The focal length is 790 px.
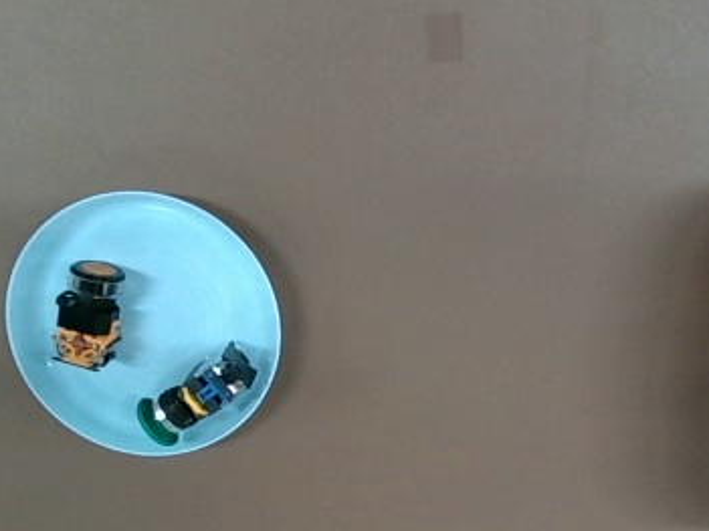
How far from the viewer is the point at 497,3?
502 millimetres

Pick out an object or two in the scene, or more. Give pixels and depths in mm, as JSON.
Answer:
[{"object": "small light-blue plate", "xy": [53, 394], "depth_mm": 561}, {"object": "orange switch", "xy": [85, 324], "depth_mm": 528}]

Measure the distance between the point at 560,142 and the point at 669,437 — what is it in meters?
0.227

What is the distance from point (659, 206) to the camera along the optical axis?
515 mm

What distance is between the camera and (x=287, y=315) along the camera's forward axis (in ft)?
1.804

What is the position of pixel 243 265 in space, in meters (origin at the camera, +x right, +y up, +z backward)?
(-0.074, -0.001, -0.538)

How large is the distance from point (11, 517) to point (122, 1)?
0.380m

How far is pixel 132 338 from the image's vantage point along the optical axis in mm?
557

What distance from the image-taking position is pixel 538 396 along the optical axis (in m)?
0.546

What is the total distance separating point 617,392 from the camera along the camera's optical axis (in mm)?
541

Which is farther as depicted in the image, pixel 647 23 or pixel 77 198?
pixel 77 198

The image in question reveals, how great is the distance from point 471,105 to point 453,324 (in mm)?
147

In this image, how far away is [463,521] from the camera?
568 millimetres

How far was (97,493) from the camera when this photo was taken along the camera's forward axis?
0.586 meters

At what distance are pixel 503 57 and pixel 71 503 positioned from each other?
1.458 ft

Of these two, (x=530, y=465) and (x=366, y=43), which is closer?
(x=366, y=43)

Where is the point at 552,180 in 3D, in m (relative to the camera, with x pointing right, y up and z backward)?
(0.132, 0.056, -0.518)
